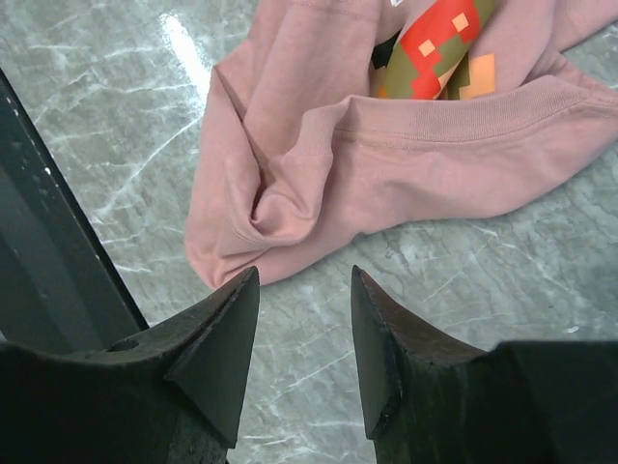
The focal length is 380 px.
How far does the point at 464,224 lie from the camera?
259 millimetres

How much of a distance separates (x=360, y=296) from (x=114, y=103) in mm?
265

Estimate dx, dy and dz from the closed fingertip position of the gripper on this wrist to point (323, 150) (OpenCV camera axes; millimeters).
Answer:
(9, -61, 53)

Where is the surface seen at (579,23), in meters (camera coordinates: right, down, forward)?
(0.163, -0.128, 0.233)

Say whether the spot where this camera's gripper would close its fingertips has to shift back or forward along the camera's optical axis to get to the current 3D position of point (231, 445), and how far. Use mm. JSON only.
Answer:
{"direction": "back", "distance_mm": 44}

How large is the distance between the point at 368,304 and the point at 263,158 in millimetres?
164

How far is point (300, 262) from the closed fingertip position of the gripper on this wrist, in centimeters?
11.0

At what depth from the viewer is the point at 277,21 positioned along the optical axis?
24.0 cm

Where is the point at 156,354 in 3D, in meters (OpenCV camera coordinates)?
(-0.028, 0.022, 0.066)

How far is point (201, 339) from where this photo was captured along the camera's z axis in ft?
0.263

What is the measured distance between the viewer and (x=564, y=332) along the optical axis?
0.844 feet

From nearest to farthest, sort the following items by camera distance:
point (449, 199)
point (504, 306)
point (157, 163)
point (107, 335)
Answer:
point (449, 199) < point (504, 306) < point (157, 163) < point (107, 335)

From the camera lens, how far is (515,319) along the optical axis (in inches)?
10.28

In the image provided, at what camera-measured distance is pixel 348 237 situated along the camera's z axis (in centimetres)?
23.8

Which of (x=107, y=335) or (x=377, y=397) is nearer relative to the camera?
(x=377, y=397)

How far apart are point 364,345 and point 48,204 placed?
30.8 cm

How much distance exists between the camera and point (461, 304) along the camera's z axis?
26.6cm

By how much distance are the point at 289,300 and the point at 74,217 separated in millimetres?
185

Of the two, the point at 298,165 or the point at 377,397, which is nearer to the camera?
the point at 377,397

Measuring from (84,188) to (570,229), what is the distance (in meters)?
0.357

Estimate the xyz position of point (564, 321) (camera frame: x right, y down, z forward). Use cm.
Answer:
(16.9, 6.2, 25.7)

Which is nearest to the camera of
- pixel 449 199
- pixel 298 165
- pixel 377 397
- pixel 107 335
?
pixel 377 397

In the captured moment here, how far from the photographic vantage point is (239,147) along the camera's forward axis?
0.789 ft

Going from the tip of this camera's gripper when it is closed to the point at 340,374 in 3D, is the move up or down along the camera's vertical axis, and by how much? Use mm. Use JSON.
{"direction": "down", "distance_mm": 90}

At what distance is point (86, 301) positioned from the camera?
12.08 inches

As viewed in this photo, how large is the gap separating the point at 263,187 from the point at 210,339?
0.167 meters
